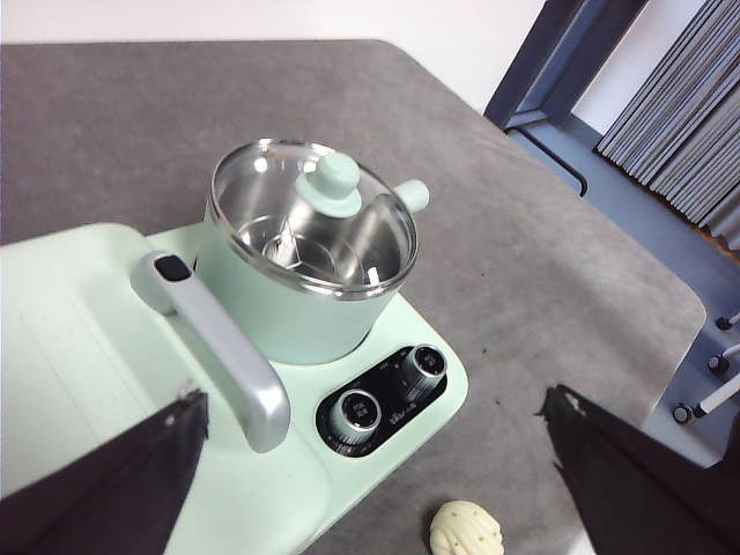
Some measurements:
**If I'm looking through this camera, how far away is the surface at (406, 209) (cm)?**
42.4 centimeters

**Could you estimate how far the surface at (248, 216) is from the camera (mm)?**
384 millimeters

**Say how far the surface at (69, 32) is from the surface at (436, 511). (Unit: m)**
0.679 meters

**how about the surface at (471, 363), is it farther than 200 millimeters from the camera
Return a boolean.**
true

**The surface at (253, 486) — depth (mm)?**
289 millimeters

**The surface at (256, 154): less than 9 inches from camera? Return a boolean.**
false

